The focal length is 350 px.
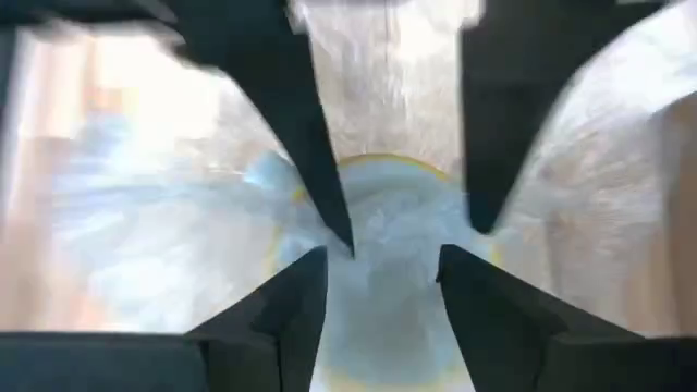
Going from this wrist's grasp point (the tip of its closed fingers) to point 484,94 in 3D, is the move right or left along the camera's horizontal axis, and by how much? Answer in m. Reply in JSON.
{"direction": "right", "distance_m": 0.030}

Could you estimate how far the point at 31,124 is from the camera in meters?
0.241

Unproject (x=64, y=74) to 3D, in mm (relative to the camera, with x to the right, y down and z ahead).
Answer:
(-203, -88, 250)

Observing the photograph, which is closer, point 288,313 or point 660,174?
point 288,313

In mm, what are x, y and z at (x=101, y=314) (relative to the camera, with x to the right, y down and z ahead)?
(-154, 73, 218)

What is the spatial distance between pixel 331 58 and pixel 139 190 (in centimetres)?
16.3

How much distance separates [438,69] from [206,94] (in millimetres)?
170

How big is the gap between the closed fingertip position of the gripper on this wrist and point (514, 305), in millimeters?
47

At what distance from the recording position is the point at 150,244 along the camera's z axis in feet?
0.748

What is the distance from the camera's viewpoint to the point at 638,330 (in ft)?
0.745

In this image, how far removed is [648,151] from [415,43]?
187 mm

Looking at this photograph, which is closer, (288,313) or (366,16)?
(288,313)

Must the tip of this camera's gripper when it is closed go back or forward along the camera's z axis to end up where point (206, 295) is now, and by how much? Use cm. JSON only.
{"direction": "forward", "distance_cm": 11.3}

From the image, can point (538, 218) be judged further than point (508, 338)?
Yes

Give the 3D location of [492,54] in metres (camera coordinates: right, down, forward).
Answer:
(0.041, -0.041, 0.101)

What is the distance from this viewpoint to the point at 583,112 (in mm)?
259

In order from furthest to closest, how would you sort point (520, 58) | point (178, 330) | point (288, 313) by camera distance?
point (178, 330) > point (520, 58) > point (288, 313)

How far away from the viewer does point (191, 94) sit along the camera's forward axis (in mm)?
251

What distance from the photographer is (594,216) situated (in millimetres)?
243

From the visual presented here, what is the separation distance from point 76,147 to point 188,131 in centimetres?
7.6

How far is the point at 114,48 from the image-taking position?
25.6cm

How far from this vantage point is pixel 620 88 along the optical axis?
265mm

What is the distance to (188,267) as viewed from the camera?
0.741 ft

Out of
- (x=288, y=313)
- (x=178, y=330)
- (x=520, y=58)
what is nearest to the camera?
(x=288, y=313)

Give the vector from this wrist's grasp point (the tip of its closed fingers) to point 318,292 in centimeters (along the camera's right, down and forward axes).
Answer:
(-1.8, 0.4, -2.4)

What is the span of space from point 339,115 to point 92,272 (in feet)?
0.629
